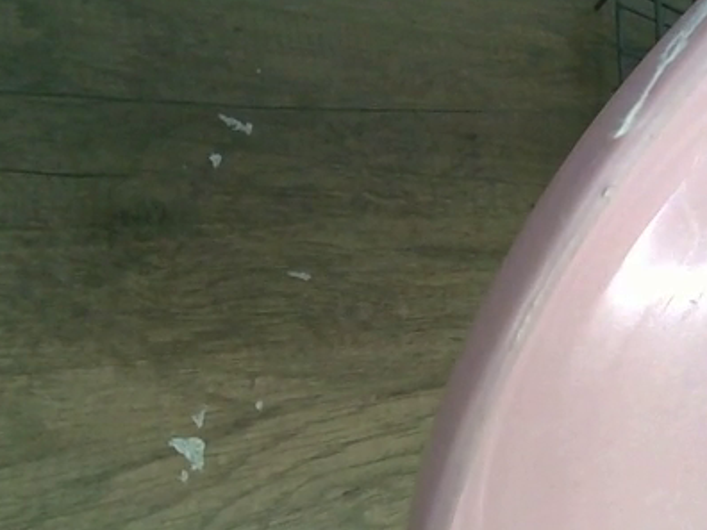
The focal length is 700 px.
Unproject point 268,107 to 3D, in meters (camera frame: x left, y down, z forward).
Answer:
(0.037, -0.069, 0.323)

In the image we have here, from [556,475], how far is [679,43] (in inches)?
2.45

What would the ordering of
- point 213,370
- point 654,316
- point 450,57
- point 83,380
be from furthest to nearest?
point 450,57, point 213,370, point 83,380, point 654,316

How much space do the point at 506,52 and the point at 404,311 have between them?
16.4 cm

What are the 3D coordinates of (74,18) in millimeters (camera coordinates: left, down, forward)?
(111, -98, 296)

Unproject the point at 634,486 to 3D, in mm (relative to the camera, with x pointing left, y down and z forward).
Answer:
(-45, 35, 106)

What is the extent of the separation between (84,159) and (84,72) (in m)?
0.037

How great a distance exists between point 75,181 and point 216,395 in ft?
0.325

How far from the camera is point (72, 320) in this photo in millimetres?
268

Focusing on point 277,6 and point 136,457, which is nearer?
point 136,457

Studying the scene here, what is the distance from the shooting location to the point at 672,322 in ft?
0.325

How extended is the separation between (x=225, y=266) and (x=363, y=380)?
0.254ft

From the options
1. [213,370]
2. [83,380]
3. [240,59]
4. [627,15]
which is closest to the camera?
[83,380]

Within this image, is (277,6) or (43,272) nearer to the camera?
(43,272)

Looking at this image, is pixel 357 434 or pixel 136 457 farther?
pixel 357 434

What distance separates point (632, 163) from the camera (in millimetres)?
70

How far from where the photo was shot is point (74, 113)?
0.287 m

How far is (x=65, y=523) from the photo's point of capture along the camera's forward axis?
249mm

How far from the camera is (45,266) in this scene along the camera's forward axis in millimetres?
269

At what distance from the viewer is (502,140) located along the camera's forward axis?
0.375 meters

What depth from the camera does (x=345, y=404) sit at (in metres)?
0.304

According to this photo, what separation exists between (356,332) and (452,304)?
54 millimetres

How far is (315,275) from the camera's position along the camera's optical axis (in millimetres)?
312
